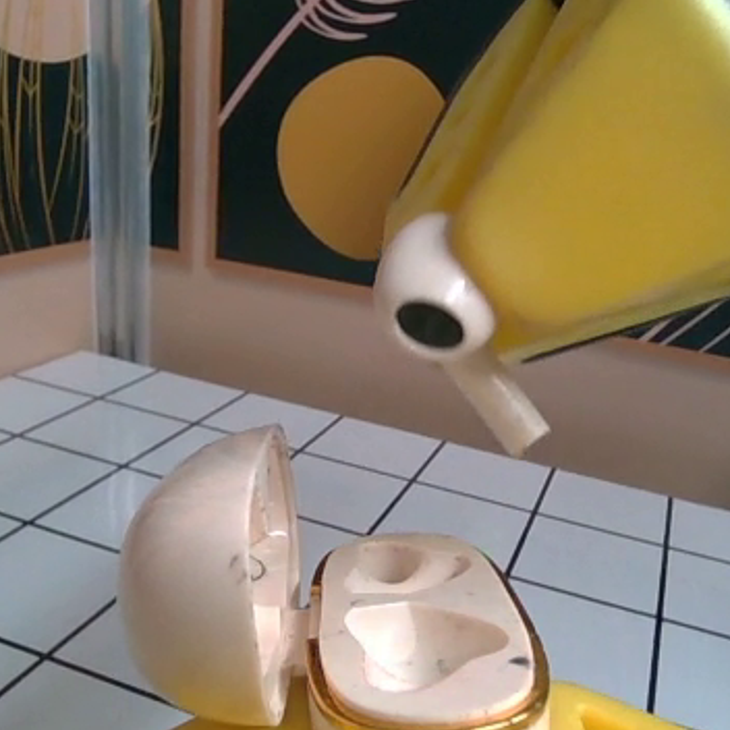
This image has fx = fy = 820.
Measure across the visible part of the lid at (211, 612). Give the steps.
True size ≈ 2.6 cm
Endpoints: (199, 451), (220, 720)
Size in pixels = sqrt((220 - 199)^2 + (720 - 451)^2) = 270 px
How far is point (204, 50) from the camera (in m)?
0.77
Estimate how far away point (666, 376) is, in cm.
72.5
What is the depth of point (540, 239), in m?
0.09
